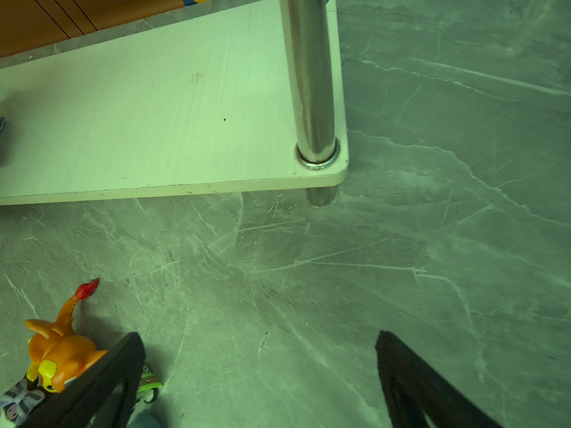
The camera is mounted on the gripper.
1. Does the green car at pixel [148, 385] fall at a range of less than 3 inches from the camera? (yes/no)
No
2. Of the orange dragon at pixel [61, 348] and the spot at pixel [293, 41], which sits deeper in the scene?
orange dragon at pixel [61, 348]
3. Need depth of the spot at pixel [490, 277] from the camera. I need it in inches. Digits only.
8
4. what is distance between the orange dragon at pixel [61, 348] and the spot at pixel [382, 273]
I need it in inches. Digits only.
11
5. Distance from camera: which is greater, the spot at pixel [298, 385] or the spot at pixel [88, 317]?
spot at pixel [88, 317]
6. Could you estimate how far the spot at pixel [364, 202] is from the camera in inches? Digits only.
9
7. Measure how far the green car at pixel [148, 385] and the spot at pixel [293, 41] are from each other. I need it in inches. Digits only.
9
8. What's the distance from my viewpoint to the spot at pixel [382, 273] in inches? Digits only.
8
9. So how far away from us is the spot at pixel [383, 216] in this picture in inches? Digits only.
9
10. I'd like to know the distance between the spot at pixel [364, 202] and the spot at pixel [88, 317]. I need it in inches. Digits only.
11
